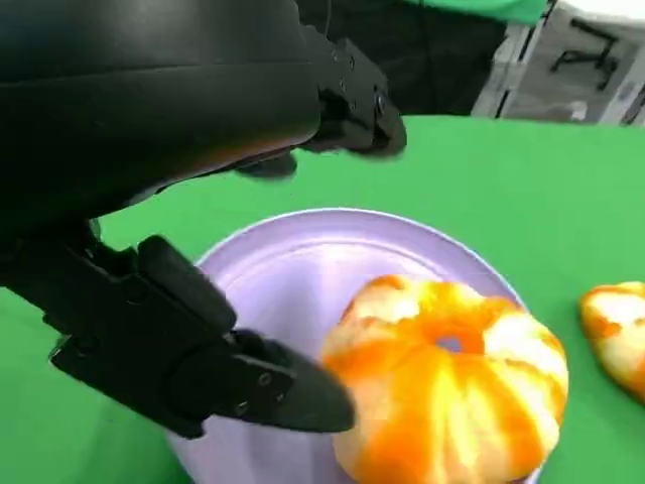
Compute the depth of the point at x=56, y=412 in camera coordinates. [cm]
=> Looks like 18.3 cm.
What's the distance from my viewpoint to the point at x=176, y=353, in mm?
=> The camera is 83 mm from the point at x=176, y=353.
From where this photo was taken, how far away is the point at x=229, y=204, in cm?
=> 31.3 cm, roughly.
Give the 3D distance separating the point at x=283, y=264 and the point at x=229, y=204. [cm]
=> They're about 8.5 cm apart.
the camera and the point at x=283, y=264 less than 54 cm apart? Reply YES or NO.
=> YES
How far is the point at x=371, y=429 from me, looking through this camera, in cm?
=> It's 13.0 cm away.
